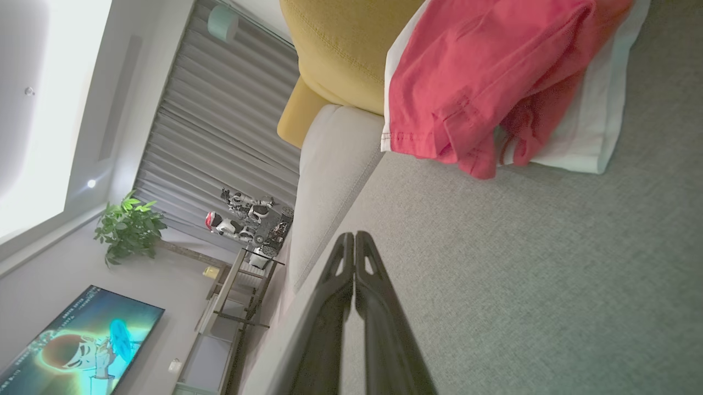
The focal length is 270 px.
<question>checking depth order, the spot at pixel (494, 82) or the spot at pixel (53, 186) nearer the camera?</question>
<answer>The spot at pixel (494, 82).</answer>
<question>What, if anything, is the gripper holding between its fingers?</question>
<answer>Nothing</answer>
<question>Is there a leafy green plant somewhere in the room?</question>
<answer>Yes, there is.</answer>
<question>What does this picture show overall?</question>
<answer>A tilted view of a living room shows a dark gripper over a grey sofa with crumpled red and white fabric on it, with a yellow cushion, grey curtains, a plant and a lit screen beyond.</answer>
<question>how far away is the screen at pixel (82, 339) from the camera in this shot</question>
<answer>2.08 meters.</answer>
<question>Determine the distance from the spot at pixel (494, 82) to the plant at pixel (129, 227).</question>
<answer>3.80 meters.</answer>
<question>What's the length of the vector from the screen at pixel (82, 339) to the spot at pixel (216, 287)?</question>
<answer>1.16 meters.</answer>
